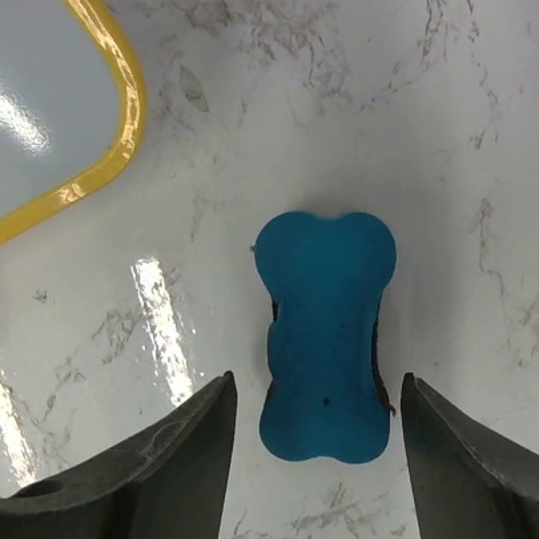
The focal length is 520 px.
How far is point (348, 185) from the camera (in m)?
0.154
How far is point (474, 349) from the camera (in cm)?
16.5
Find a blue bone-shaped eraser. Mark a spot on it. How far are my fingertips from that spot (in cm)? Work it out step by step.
Where the fingertips would meet: pixel (315, 393), depth: about 14.9 cm
Blue bone-shaped eraser: pixel (326, 269), depth: about 13.7 cm
Ahead = object depth - fingertip depth = 13.7 - 14.9 = -1.2 cm
Right of the fingertips: about 0.3 cm
Down from the fingertips: about -3.4 cm
Straight-line distance = sqrt(ahead^2 + right^2 + down^2) = sqrt((-1.2)^2 + 0.3^2 + (-3.4)^2) = 3.6 cm
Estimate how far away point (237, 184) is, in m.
0.155
